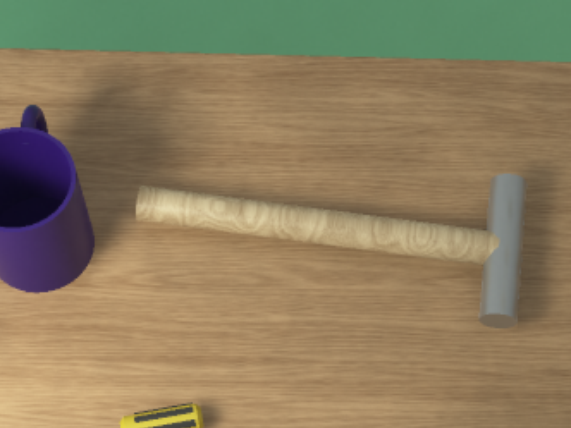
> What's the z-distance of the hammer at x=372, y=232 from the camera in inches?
35.9 inches
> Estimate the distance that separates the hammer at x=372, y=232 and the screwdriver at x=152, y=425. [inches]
8.0 inches
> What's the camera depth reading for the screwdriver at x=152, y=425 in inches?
33.5 inches
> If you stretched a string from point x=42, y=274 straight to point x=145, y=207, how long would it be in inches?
3.4 inches
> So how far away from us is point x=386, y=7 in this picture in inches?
78.5 inches
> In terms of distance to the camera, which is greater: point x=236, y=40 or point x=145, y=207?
point x=236, y=40
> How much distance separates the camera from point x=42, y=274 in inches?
34.9 inches
